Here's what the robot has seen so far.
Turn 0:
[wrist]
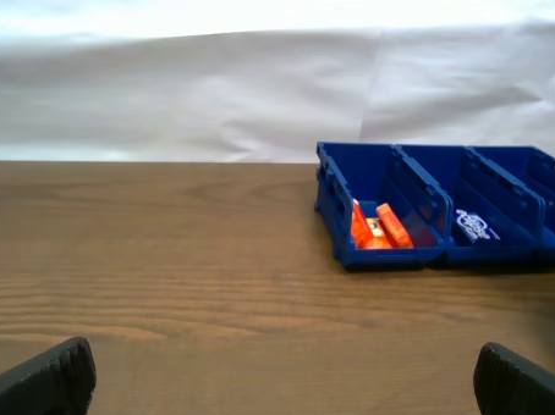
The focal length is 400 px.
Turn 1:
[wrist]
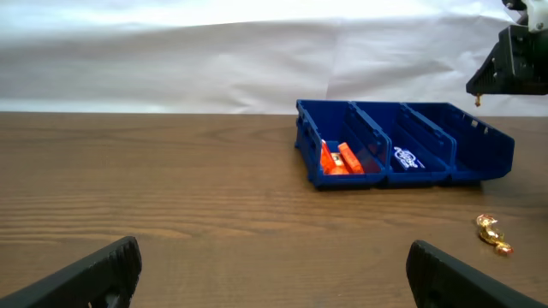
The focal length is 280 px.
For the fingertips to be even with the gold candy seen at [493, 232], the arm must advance 204mm.
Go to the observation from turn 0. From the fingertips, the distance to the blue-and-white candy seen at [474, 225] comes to 411mm.
